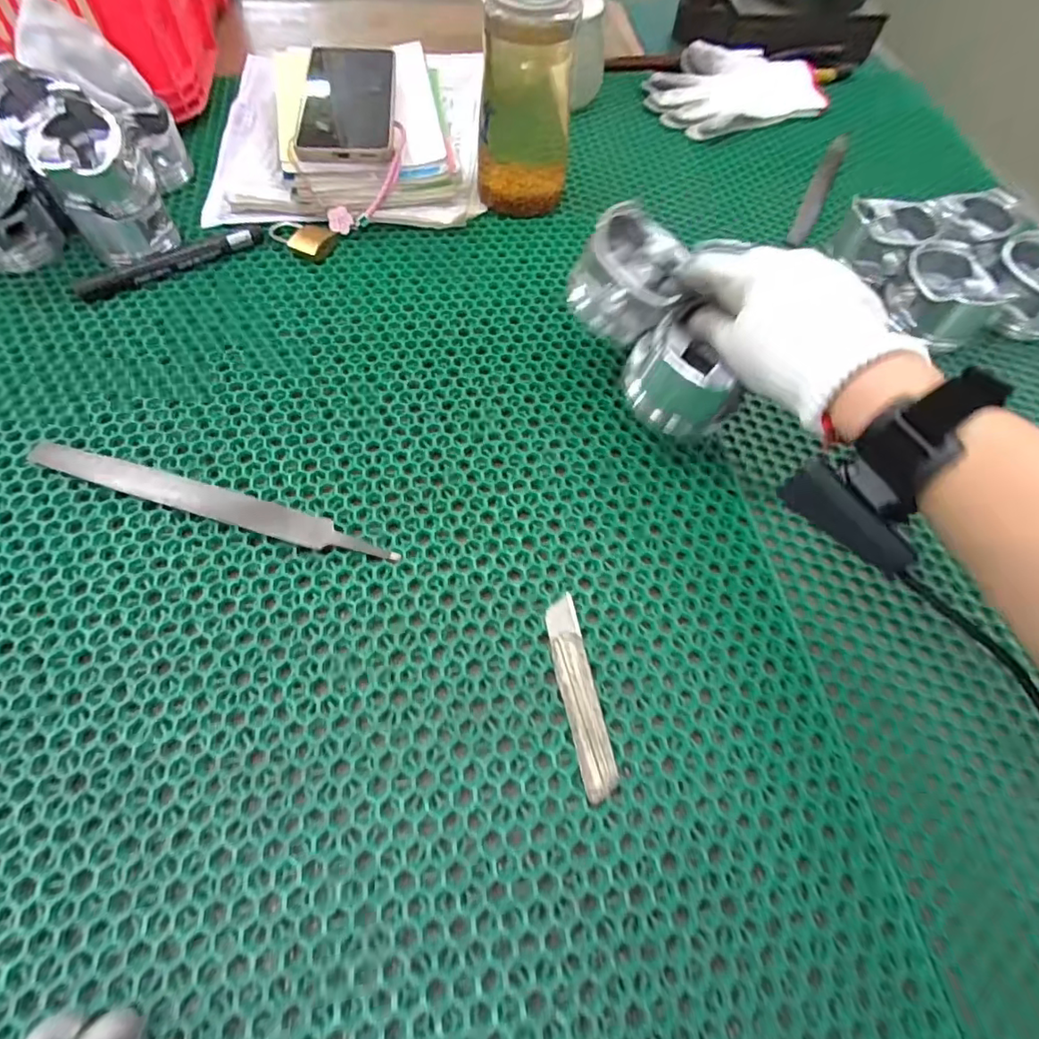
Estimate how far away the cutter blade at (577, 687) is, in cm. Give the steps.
Opposite edges: (555, 601), (606, 798)
Real span across the line of sight: about 10.9 cm
Apparent span = sqrt((606 - 555)^2 + (798 - 601)^2) = 203 px
Focal length: about 550 px
Distance = focal length * real span / apparent span = 550 * 10.9 / 203 = 29.5 cm
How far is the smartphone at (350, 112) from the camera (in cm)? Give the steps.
Opposite edges: (346, 47), (346, 162)
Real span across the line of sight: about 10.0 cm
Apparent span = 162 - 47 = 115 px
Distance = focal length * real span / apparent span = 550 * 10.0 / 115 = 47.8 cm
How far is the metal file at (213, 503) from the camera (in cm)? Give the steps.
Opposite edges: (32, 448), (401, 559)
Real span across the line of sight: about 23.7 cm
Apparent span = sqrt((401 - 32)^2 + (559 - 448)^2) = 385 px
Distance = focal length * real span / apparent span = 550 * 23.7 / 385 = 33.9 cm
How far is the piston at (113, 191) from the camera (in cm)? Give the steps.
Opposite edges: (56, 99), (169, 251)
Real span across the line of sight: about 14.3 cm
Apparent span = sqrt((169 - 56)^2 + (251 - 99)^2) = 189 px
Distance = focal length * real span / apparent span = 550 * 14.3 / 189 = 41.6 cm
